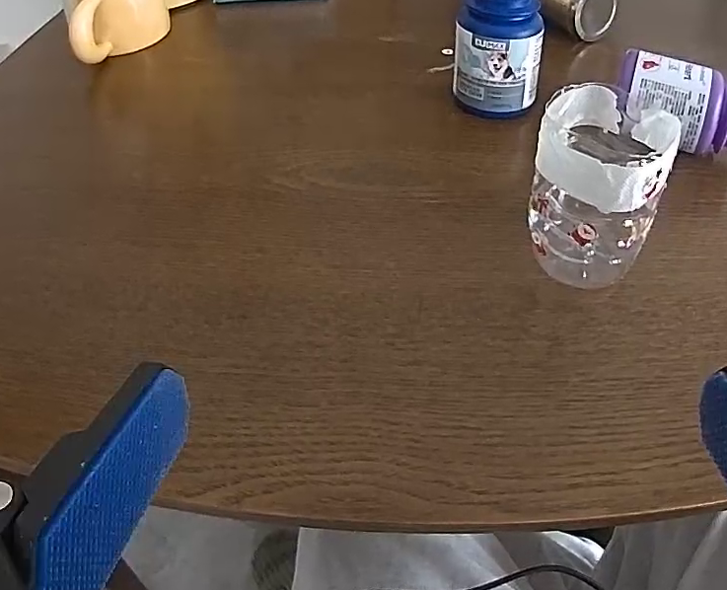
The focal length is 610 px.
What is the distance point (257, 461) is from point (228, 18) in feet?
1.603

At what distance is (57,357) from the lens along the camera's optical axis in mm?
294

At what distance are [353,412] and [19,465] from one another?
16.6 centimetres

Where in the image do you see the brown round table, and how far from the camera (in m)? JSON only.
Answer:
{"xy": [250, 256], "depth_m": 0.340}

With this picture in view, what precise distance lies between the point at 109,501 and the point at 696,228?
356 millimetres

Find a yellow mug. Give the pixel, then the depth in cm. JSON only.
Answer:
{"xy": [116, 9], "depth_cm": 49.5}

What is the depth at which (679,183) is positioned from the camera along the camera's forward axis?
362 millimetres

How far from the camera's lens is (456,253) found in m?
0.333

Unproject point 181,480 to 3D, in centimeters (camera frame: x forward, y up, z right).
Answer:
(25.0, -8.3, -8.1)

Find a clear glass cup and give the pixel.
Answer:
(595, 191)

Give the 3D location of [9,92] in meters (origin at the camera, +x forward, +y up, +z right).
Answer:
(0.498, 0.178, -0.354)

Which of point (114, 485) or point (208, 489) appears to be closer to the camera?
point (114, 485)

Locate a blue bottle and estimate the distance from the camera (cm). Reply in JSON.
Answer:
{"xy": [496, 48], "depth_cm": 37.9}

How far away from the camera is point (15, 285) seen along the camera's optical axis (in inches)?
12.98

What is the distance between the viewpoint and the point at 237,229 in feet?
1.163

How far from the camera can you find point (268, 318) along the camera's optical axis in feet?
1.017

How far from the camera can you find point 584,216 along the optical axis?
26.8 cm

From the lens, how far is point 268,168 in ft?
1.293

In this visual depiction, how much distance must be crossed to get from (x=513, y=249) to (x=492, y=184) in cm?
6.0

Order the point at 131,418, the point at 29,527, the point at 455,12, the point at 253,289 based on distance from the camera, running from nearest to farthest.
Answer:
1. the point at 29,527
2. the point at 131,418
3. the point at 253,289
4. the point at 455,12

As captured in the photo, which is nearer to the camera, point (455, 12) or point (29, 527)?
point (29, 527)
